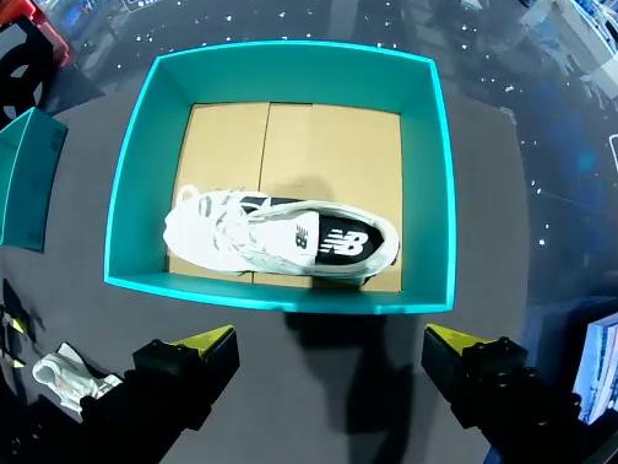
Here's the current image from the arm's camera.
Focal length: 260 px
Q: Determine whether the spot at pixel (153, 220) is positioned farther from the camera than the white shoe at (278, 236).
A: Yes
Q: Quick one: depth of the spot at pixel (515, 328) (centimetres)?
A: 34.4
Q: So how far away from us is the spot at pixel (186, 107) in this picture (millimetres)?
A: 374
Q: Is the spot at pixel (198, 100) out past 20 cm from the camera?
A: Yes
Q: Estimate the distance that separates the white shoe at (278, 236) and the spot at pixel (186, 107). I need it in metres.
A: 0.301
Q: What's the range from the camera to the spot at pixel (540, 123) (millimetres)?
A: 395
